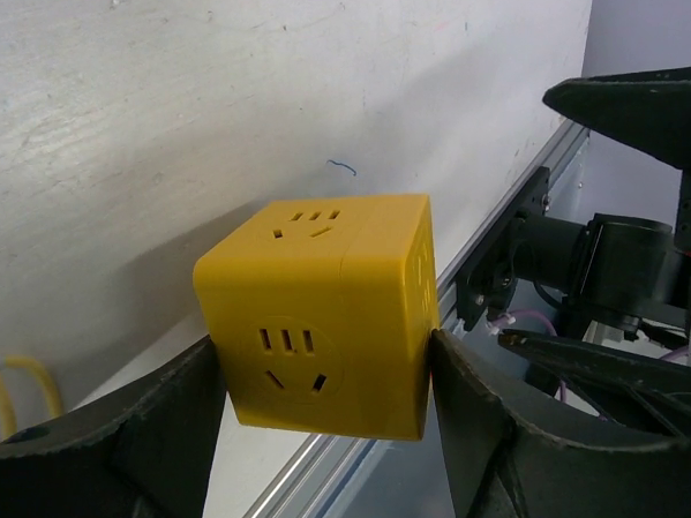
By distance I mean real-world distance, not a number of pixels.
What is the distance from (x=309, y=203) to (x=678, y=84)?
12.9 centimetres

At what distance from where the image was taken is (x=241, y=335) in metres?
0.124

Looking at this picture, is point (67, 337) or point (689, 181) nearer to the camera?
point (67, 337)

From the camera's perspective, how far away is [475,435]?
0.094 metres

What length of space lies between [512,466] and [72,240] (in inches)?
4.81

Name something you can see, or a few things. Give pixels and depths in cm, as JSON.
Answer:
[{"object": "yellow socket cube", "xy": [321, 327], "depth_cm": 11.7}, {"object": "rail", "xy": [328, 471], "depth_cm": 27.7}]

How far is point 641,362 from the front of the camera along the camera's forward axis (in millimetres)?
130

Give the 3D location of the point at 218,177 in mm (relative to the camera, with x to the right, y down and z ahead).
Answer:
(-44, -29, 158)

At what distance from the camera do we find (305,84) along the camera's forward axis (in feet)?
0.584

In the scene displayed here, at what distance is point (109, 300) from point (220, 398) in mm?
46

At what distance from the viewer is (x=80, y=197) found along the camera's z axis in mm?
124

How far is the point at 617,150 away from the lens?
60.3 cm

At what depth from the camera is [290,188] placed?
0.187 metres

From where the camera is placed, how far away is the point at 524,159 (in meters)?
0.435

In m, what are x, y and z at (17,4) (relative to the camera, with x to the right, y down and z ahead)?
(-0.074, -0.057, 0.102)

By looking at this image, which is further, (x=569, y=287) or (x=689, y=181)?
(x=569, y=287)

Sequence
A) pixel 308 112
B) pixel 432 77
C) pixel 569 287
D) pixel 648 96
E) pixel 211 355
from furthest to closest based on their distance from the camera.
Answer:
pixel 569 287
pixel 432 77
pixel 308 112
pixel 648 96
pixel 211 355

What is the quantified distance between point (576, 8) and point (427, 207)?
430 millimetres
